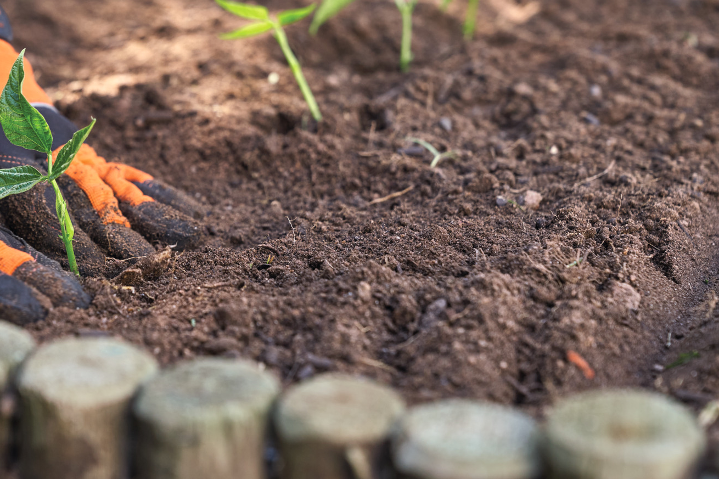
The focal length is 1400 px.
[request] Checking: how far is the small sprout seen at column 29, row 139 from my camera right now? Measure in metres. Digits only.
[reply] 0.774
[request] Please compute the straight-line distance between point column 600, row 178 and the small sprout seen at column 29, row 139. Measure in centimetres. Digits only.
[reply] 36.4
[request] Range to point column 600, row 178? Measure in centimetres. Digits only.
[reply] 88.2
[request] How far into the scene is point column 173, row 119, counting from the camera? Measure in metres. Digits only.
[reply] 1.006
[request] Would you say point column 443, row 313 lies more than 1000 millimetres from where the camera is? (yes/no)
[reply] No
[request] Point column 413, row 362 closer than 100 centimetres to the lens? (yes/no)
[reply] Yes
